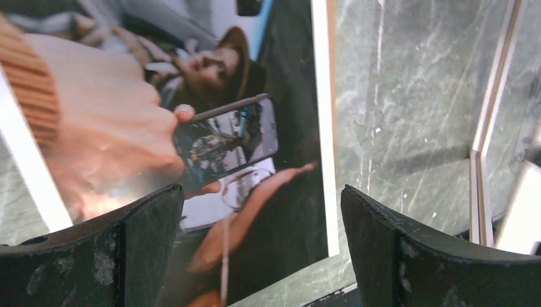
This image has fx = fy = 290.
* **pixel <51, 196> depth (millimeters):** 239
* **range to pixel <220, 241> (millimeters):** 323
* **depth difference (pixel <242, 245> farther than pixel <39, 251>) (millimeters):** 275
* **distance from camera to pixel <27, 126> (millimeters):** 219
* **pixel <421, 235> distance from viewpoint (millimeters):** 82
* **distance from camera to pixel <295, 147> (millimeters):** 335
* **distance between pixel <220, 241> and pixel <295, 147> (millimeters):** 139
